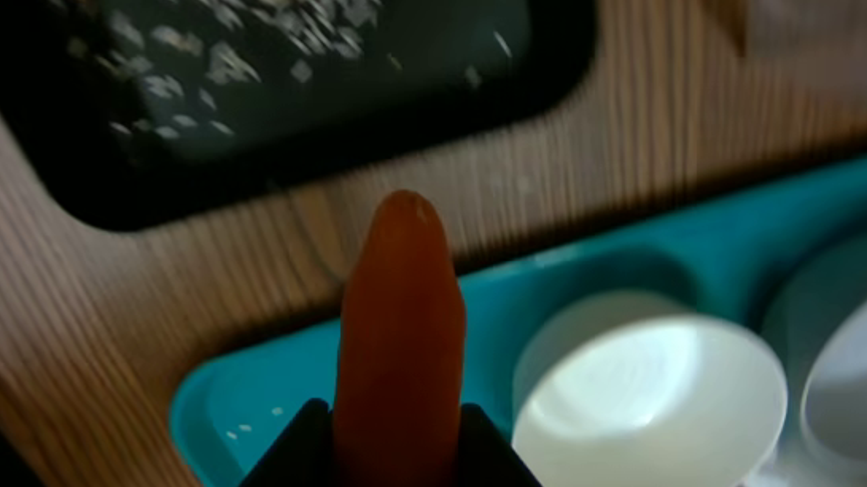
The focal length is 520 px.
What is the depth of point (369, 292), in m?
0.082
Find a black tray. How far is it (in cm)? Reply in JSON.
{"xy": [322, 124], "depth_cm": 20.5}
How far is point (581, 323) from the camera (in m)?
0.226
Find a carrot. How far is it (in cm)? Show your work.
Pixel: (403, 307)
Edge pixels: (340, 357), (462, 365)
Span in pixels = sqrt((462 - 340)^2 + (365 - 357)^2) = 122 px
True span: about 1.9 cm
Depth = focal length * true span / span in pixels = 520 * 1.9 / 122 = 8.1 cm
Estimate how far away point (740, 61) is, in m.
0.207
